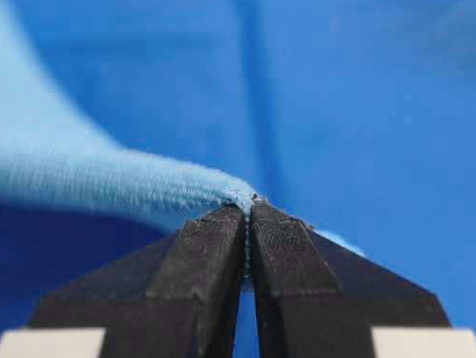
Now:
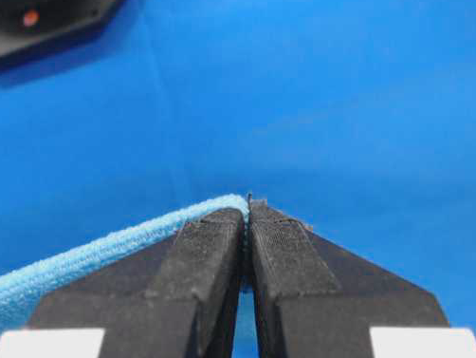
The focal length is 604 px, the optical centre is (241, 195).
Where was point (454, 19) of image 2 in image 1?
out of view
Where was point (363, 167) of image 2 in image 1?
out of view
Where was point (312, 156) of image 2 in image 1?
out of view
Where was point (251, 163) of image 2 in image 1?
out of view
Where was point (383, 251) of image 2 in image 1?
out of view
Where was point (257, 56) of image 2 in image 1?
out of view
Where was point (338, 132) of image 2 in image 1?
out of view
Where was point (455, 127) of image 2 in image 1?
out of view
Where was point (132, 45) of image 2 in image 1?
out of view
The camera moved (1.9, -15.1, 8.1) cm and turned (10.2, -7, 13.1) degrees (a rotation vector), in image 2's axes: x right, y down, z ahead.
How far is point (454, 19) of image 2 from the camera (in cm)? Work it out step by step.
Same point in image 1: out of view, so can't triangulate
Depth ≈ 35.6 cm
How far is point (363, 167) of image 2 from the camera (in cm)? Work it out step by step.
Same point in image 1: out of view, so can't triangulate
Depth ≈ 32.5 cm
